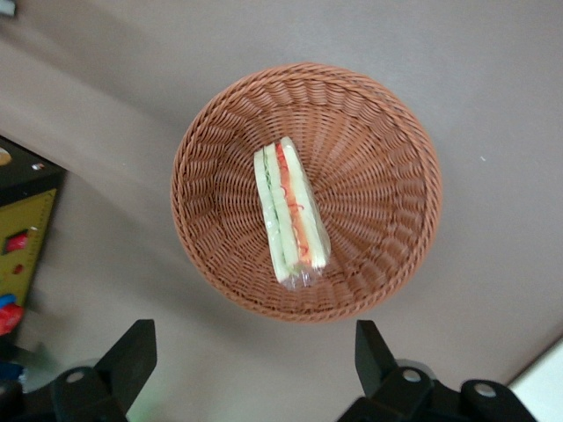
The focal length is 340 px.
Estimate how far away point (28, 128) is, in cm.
42.7
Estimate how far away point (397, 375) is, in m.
0.104
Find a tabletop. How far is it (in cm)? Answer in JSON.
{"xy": [493, 105], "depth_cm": 36.9}
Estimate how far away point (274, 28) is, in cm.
36.4
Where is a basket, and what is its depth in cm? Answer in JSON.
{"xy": [387, 159], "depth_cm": 38.9}
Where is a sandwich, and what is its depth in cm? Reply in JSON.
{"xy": [291, 215], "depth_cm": 33.2}
